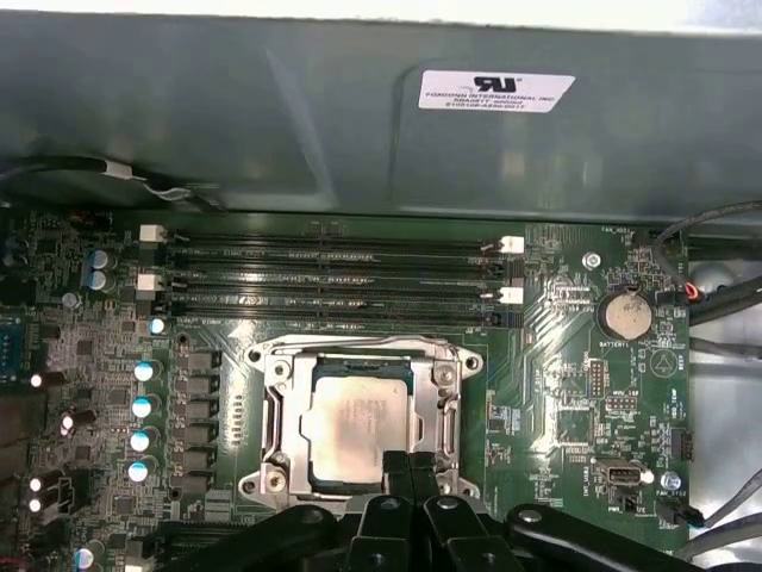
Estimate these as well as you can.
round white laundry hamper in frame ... no
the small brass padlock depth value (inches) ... not in view
